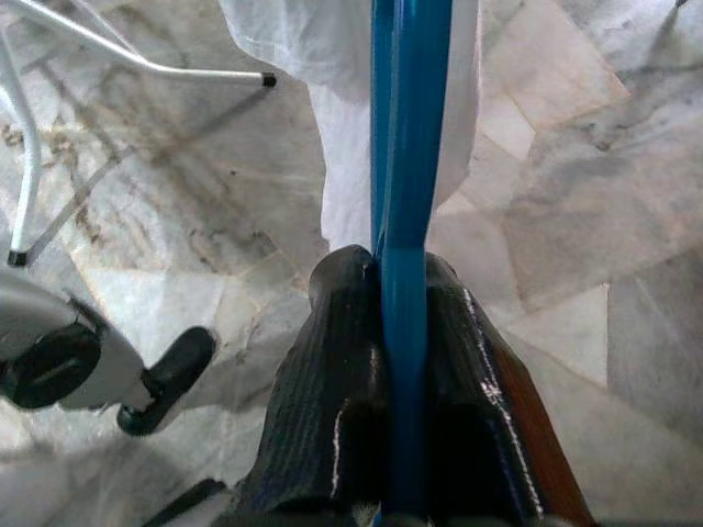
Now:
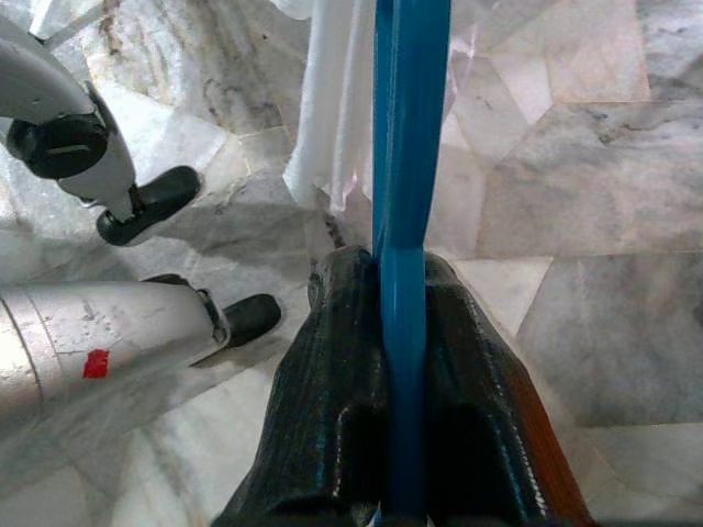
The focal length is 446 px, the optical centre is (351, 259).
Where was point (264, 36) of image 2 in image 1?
[232, 172]
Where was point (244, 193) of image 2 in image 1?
[260, 333]
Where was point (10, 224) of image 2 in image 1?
[29, 452]
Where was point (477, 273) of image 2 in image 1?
[534, 331]
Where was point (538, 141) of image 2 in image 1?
[538, 172]
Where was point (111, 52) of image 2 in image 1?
[92, 239]
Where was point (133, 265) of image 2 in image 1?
[167, 451]
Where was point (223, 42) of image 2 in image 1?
[196, 191]
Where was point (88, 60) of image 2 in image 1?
[72, 255]
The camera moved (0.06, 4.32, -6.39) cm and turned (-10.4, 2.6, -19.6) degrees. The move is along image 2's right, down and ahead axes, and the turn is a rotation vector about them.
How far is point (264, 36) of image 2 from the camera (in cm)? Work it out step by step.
Same point in image 1: (232, 172)
Lens distortion: small
Without the rotation = (232, 172) rotated by (10.4, -2.6, 19.6) degrees = (256, 42)
Disparity in x = 256 - 264 = -8 px, too small to triangulate
Depth by eye: about 81.5 cm
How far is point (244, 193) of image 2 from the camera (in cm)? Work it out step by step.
Same point in image 1: (260, 333)
Lens distortion: small
Without the rotation = (260, 333) rotated by (10.4, -2.6, 19.6) degrees = (234, 215)
Disparity in y = 215 - 193 = 22 px
Pixels from centre = 215 - 259 = -44 px
Depth = (focal length * move down - pixels from centre * move ahead) / disparity = (446 * 4.32 - (-44) * (-6.39)) / 22 = (1926.72 - 281.16) / 22 = 1645.56 / 22 = 74.8 cm
